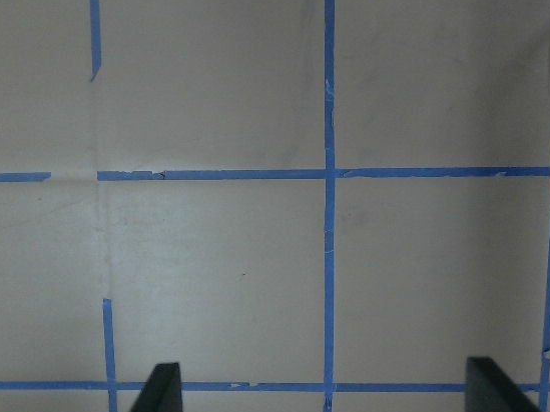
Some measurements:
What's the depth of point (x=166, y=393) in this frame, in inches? 5.1 in
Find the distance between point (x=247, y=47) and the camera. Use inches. 19.0 in
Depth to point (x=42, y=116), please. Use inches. 19.8 in
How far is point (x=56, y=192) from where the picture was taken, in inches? 20.1 in
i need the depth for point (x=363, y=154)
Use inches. 19.2 in
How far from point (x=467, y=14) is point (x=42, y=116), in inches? 17.9 in
